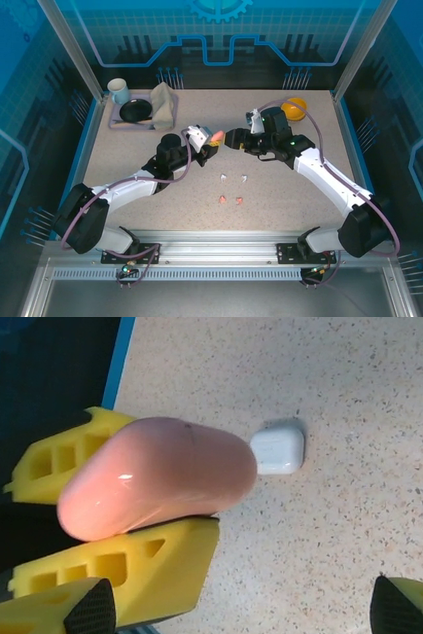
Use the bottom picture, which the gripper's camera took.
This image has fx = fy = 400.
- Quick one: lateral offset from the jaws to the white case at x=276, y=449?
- right 1.4 in
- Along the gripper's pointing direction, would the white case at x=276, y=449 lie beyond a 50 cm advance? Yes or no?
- no
